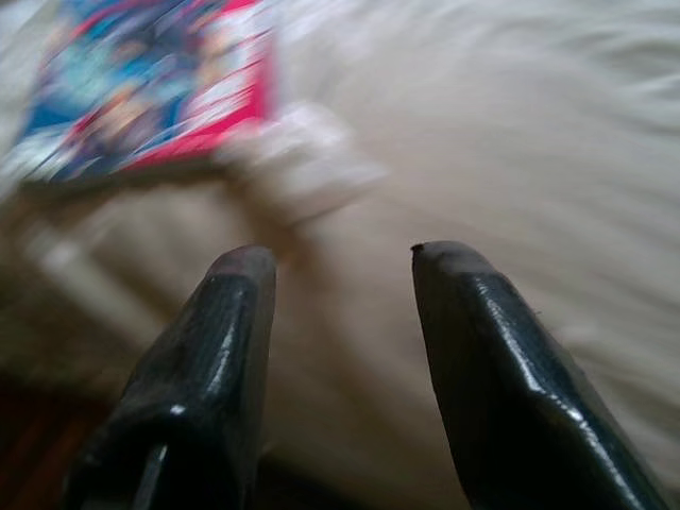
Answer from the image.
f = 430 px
How far back from the lens is point column 17, row 146? A rough figure will do. The camera is 278 millimetres from point column 17, row 146.
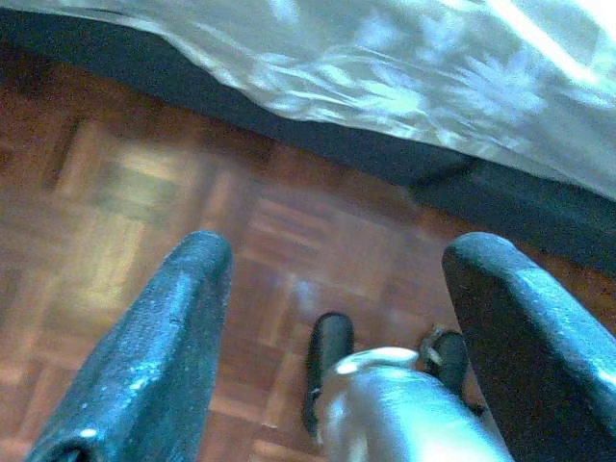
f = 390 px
How far back from the lens is point column 157, row 231? A rough figure will do. The camera is 657 millimetres from point column 157, row 231.
